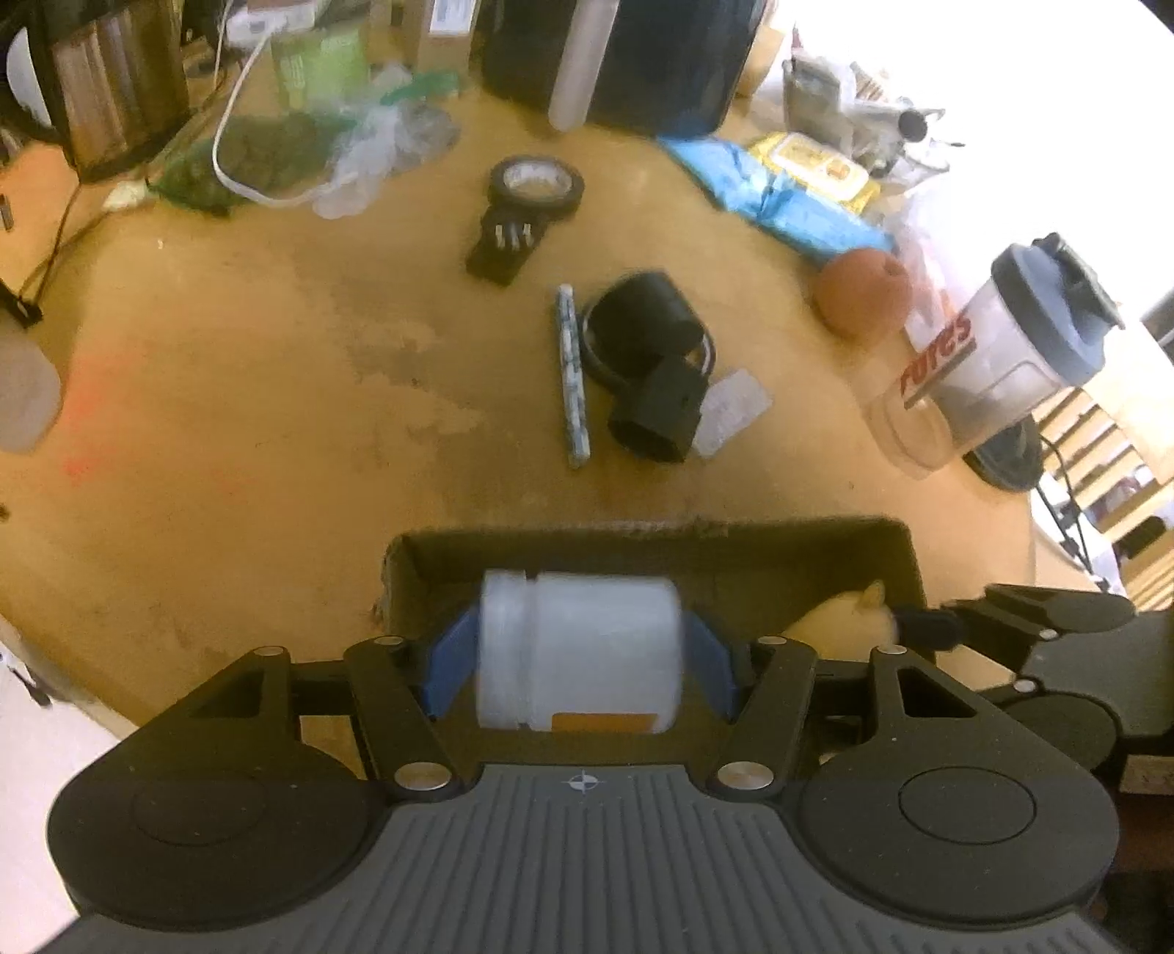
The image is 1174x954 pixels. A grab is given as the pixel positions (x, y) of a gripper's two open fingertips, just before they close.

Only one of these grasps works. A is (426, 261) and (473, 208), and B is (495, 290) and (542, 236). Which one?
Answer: B

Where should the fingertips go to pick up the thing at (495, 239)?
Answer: [[467, 222], [539, 294]]

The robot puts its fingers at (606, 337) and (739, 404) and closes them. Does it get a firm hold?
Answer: No

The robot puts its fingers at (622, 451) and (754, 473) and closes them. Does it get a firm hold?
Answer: No

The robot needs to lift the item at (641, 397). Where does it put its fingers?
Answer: [[602, 390], [706, 454]]

